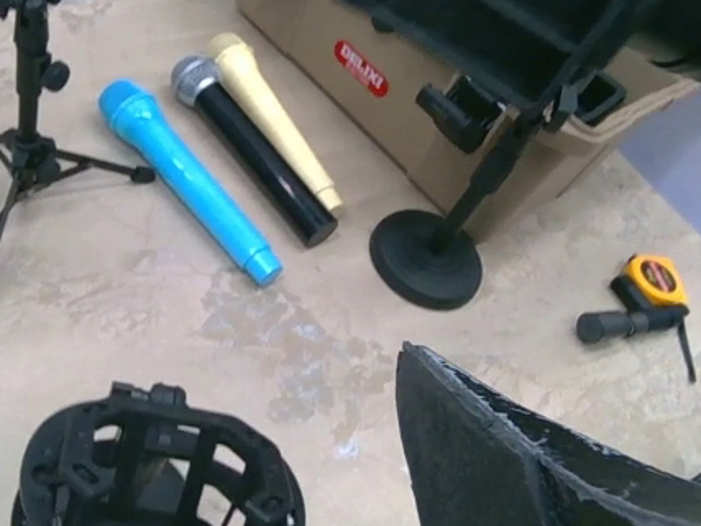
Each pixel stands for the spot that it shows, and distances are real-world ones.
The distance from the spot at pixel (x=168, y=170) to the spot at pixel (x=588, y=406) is 16.6 inches.
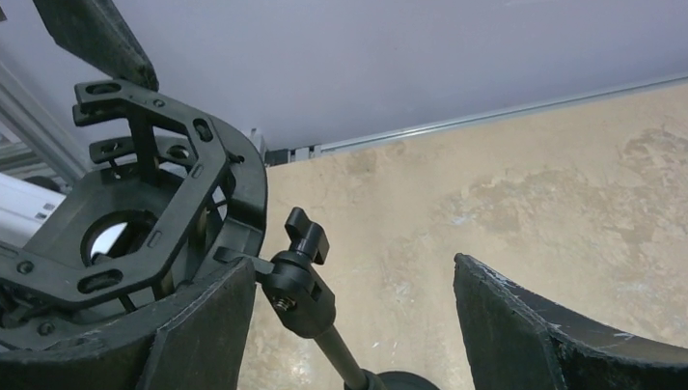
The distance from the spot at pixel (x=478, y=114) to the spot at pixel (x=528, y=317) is 22.9 inches.
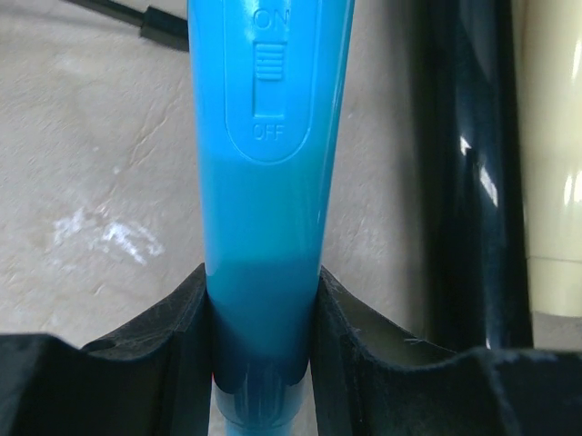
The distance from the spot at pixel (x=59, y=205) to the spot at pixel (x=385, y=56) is 5.7 inches.
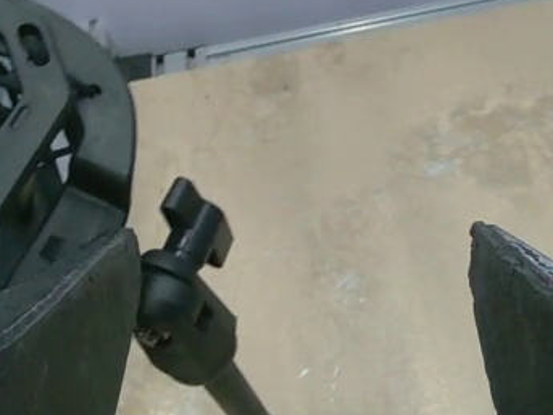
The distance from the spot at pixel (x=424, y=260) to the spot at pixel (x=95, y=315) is 14.3 inches.
